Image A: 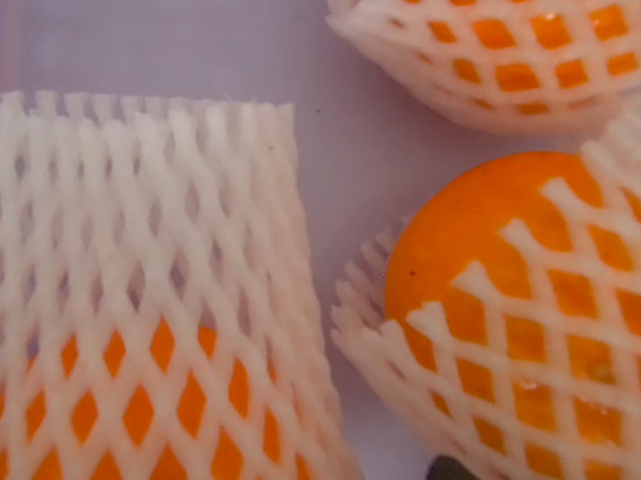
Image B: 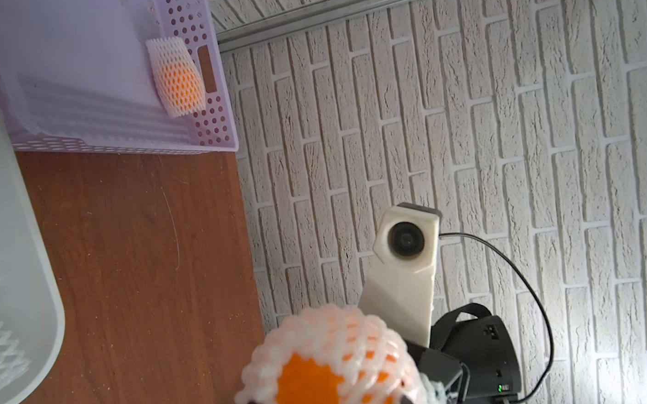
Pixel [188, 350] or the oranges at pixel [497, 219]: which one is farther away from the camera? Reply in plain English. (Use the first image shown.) That would be the oranges at pixel [497, 219].
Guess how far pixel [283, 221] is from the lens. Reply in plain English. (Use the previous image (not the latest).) I'd estimate 87 mm.
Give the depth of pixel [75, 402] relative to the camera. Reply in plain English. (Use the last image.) About 284 mm.
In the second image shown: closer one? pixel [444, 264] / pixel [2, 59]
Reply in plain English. Looks like pixel [2, 59].
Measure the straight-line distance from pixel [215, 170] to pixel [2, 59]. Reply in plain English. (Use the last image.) I get 384 mm.
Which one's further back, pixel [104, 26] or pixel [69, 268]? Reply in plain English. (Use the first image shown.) That's pixel [104, 26].
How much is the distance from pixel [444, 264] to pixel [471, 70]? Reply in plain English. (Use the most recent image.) It's about 379 mm.
